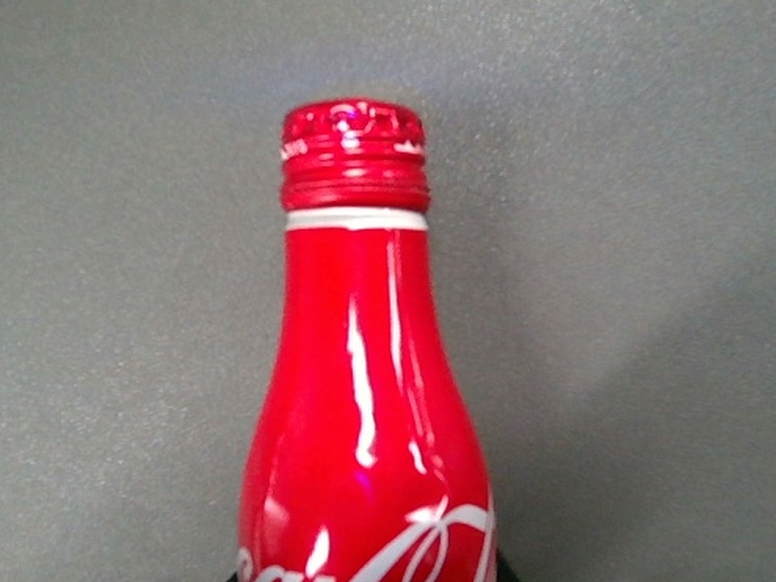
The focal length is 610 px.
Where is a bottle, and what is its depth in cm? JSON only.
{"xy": [366, 560], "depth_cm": 10.0}
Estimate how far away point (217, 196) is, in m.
0.145
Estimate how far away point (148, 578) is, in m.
0.158
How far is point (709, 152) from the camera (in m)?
0.138
